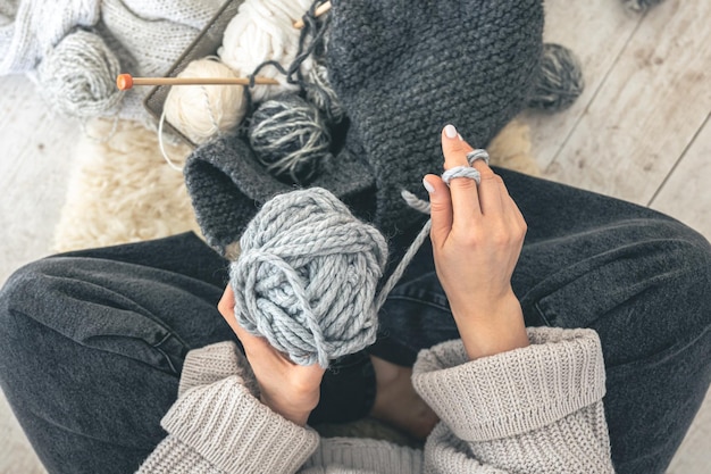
closest between the knitted cuff at (512, 382) and the white yarn ball at (206, 102) = The knitted cuff
est. length of the knitted cuff at (512, 382) = 165 mm
farthest of the gray yarn ball at (309, 276) and the wooden knitting needle at (186, 81) = The wooden knitting needle
the white yarn ball at (206, 102) est. width = 85 mm
the gray yarn ball at (309, 276) width estimate = 124 mm
